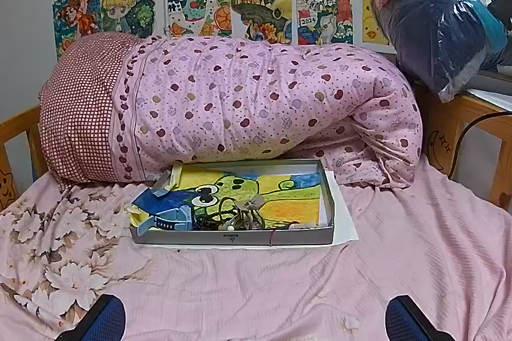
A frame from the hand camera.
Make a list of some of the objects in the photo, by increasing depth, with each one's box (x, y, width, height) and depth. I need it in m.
- gray shallow box: [131, 159, 204, 87], 0.483 m
- white paper sheet: [144, 171, 215, 79], 0.509 m
- pink folded blanket: [40, 34, 382, 154], 0.629 m
- colorful cartoon drawing: [131, 165, 190, 65], 0.638 m

